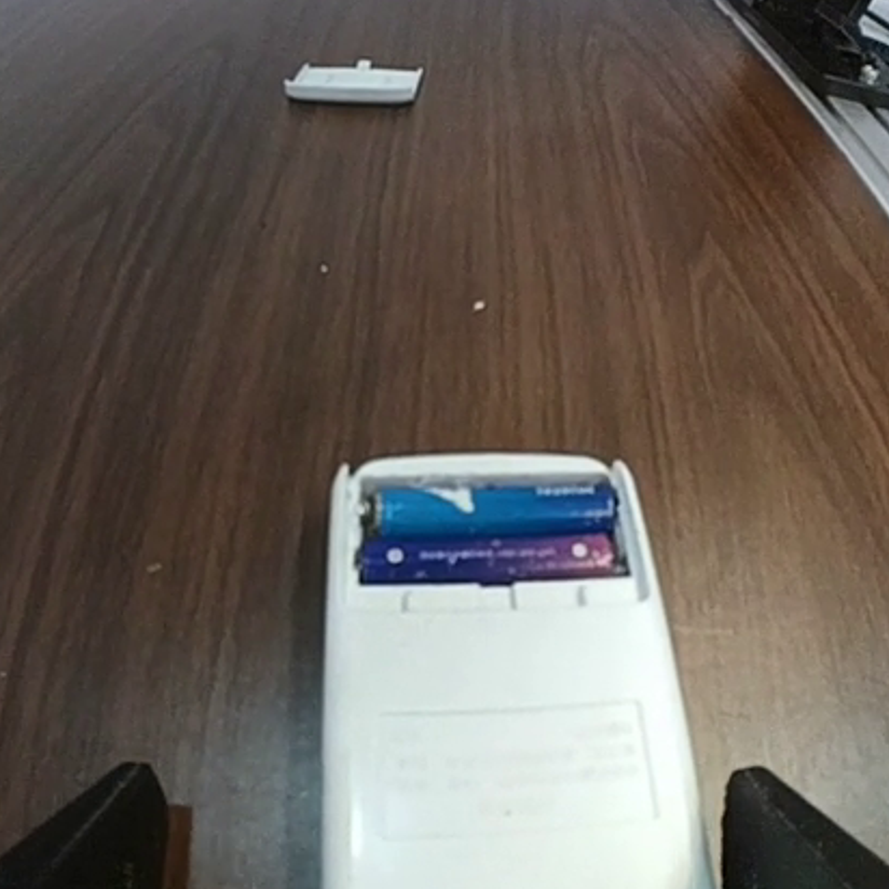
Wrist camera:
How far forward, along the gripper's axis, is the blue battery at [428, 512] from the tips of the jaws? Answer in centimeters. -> 4
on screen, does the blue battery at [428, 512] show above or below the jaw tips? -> Above.
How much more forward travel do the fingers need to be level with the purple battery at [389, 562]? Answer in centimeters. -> 3
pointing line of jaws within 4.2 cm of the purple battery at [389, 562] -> Yep.
